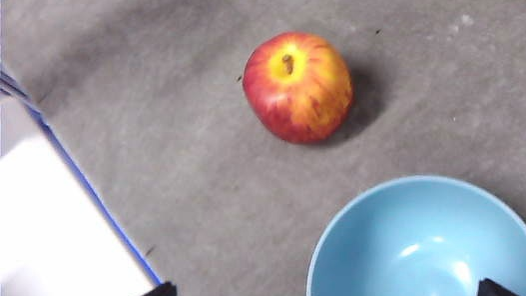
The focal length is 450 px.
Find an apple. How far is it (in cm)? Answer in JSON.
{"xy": [296, 87], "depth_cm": 29.6}
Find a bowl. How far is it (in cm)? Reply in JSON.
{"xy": [429, 292], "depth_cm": 27.7}
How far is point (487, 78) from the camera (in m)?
0.32
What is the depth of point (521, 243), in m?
0.23
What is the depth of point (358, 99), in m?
0.35
